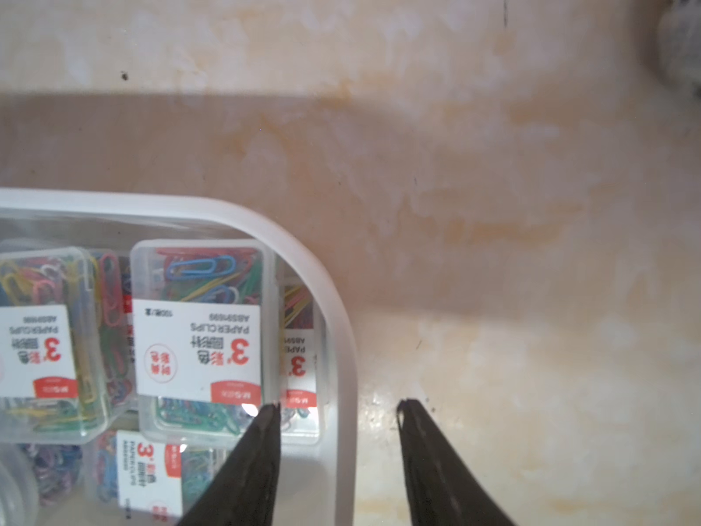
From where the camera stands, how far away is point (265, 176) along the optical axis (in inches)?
5.79

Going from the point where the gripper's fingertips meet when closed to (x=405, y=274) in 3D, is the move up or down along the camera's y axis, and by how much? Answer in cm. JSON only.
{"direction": "up", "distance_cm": 4.4}

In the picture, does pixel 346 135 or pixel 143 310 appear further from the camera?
pixel 346 135

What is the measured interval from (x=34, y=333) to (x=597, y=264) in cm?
23.9

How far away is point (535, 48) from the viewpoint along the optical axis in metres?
0.135

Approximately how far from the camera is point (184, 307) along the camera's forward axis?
0.103 metres

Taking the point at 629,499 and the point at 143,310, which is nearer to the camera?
the point at 143,310

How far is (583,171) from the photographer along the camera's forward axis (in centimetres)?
13.9

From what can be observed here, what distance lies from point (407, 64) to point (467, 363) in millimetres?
138

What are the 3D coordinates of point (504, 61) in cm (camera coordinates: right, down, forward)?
(6.9, -8.5, 13.6)

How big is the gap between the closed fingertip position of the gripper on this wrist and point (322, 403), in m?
0.044

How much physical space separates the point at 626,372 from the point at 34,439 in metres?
0.258

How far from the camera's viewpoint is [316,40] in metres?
0.139

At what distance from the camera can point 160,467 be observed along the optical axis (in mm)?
135

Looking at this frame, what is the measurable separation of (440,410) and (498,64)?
15.7 cm

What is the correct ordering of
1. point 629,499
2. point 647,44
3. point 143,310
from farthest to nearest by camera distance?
point 629,499 > point 647,44 > point 143,310

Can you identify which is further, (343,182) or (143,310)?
(343,182)

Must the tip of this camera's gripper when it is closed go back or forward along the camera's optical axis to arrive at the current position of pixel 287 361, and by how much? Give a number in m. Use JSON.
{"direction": "forward", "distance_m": 0.031}

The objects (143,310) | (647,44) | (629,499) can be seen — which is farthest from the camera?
(629,499)

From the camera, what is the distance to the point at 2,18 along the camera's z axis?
147 millimetres

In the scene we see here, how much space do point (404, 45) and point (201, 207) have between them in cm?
11.7

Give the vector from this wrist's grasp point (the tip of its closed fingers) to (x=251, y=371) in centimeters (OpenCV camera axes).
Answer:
(-3.1, -1.4, 0.6)

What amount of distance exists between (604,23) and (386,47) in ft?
0.308

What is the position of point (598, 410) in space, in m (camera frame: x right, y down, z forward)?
(0.120, 0.066, 0.149)

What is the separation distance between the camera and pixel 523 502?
0.156m

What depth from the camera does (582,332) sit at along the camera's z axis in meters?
0.146

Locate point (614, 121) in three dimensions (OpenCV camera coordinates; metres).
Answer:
(0.117, -0.059, 0.136)
